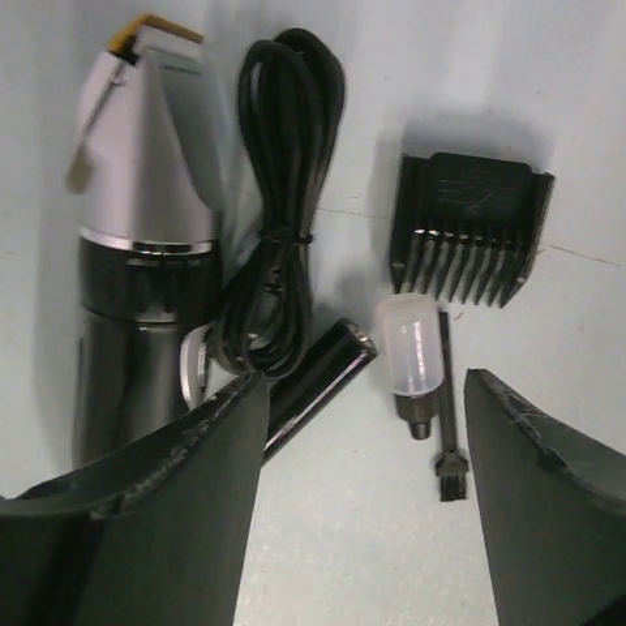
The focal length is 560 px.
At full length, the translucent cap at (x=404, y=318) measures close to 1.4 inches.
The width of the black comb attachment at (x=470, y=198) is 1.8 inches.
Along the camera's viewing axis, the translucent cap at (x=404, y=318) is 7.2 inches out.
The true width of the translucent cap at (x=404, y=318) is 0.8 inches.
Along the camera's viewing axis, the black comb attachment at (x=470, y=198) is 6.9 inches out.
